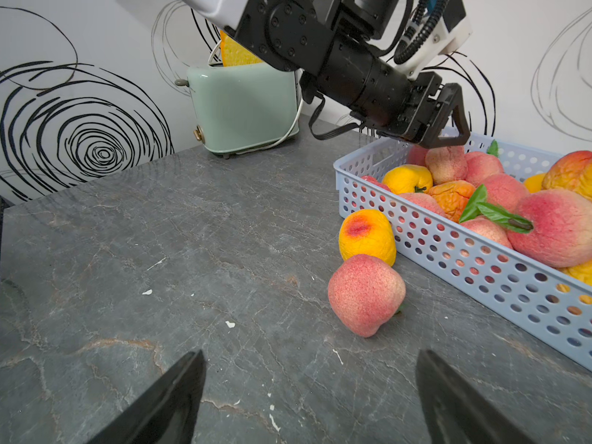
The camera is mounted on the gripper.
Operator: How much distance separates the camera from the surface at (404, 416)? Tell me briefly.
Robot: The scene depth at the surface at (404, 416) is 20 centimeters.
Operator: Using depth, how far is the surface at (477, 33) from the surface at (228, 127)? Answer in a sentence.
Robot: The surface at (477, 33) and the surface at (228, 127) are 51 centimeters apart.
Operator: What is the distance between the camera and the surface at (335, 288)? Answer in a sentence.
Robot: The surface at (335, 288) has a depth from the camera of 23 centimeters.
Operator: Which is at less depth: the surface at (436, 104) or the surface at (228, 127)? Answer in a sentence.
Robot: Between the surface at (436, 104) and the surface at (228, 127), the one that comes first in depth is the surface at (436, 104).
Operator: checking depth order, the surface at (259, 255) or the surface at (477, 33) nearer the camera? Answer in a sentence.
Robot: Comparing the surface at (259, 255) and the surface at (477, 33), the smaller distance from the camera belongs to the surface at (259, 255).
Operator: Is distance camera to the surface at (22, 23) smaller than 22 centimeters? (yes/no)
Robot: no
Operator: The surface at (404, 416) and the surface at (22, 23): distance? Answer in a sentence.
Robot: The straight-line distance between the surface at (404, 416) and the surface at (22, 23) is 77 centimeters.
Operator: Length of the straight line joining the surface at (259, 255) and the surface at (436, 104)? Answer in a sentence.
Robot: A string stretched from the surface at (259, 255) to the surface at (436, 104) would measure 27 centimeters.
